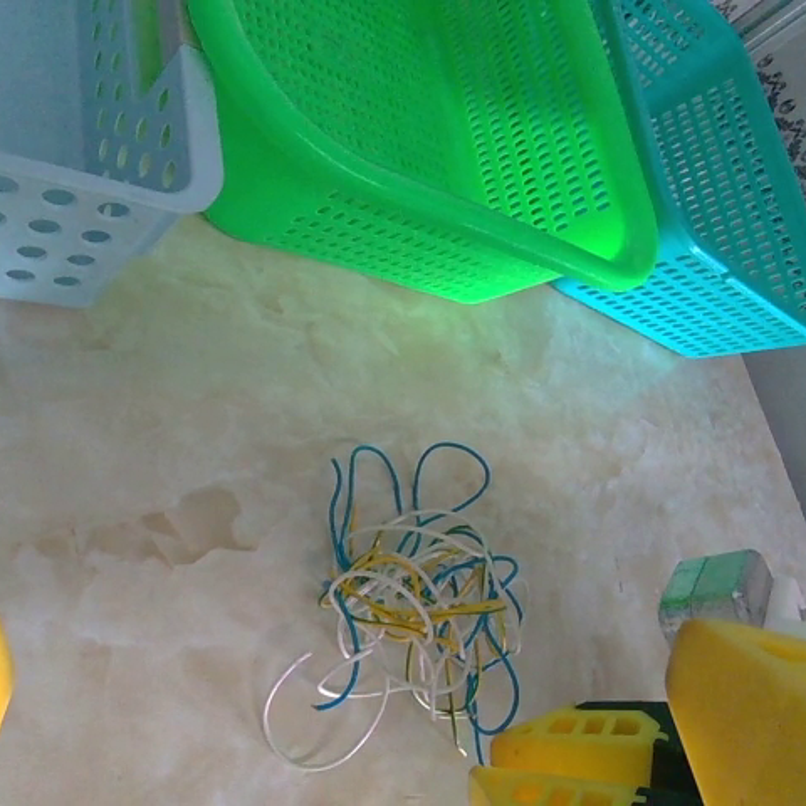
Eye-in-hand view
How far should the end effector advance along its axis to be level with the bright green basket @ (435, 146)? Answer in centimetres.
38.1 centimetres.
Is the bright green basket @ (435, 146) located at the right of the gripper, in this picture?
Yes.
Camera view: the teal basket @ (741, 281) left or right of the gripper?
Right.
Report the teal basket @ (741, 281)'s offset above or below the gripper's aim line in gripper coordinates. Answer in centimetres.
2.8 centimetres down.
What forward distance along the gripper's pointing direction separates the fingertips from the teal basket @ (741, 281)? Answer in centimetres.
30.6 centimetres.
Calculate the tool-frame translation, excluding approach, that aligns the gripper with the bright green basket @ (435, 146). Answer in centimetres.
6.2 centimetres right; 3.8 centimetres up.
